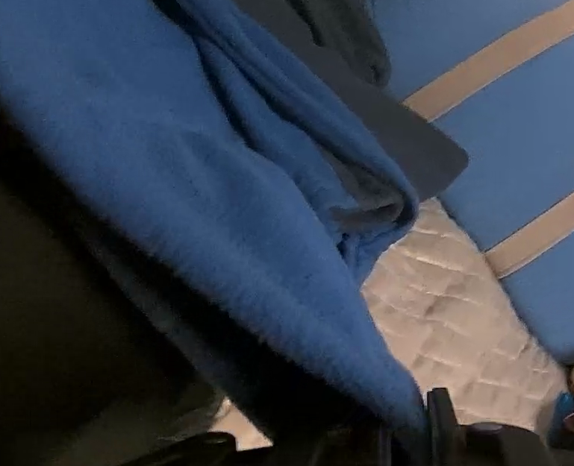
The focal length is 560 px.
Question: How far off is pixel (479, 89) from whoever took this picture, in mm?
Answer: ~678 mm

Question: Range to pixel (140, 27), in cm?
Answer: ~40.6 cm

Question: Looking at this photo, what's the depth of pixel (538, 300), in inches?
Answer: ~27.0 in

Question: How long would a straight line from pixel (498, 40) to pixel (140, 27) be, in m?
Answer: ~0.481 m

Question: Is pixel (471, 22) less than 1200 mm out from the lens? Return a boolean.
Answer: True

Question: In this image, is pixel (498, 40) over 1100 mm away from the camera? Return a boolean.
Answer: False

